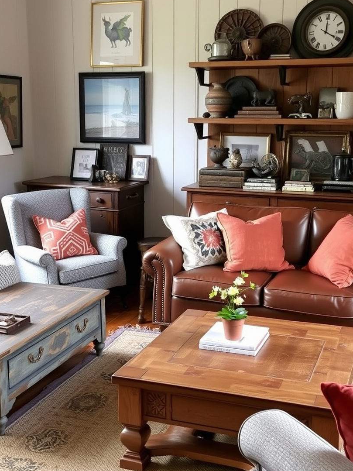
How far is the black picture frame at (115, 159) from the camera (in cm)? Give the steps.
Opposite edges: (120, 143), (120, 180)
True span ~ 31.8 cm
Span in pixels = 180 - 143 = 37 px
Focal length ~ 610 px
Depth = focal length * true span / span in pixels = 610 * 31.8 / 37 = 524.3 cm
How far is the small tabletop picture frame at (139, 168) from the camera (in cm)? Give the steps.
Opposite edges: (139, 155), (139, 181)
True span ~ 22.2 cm
Span in pixels = 181 - 155 = 26 px
Depth = focal length * true span / span in pixels = 610 * 22.2 / 26 = 520.8 cm
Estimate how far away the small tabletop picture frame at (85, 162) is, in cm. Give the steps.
Opposite edges: (84, 147), (84, 181)
True span ~ 29.0 cm
Span in pixels = 181 - 147 = 34 px
Depth = focal length * true span / span in pixels = 610 * 29.0 / 34 = 520.3 cm
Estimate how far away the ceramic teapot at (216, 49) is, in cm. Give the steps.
Opposite edges: (204, 49), (232, 49)
True span ~ 20.9 cm
Span in pixels = 232 - 204 = 28 px
Depth = focal length * true span / span in pixels = 610 * 20.9 / 28 = 455.3 cm
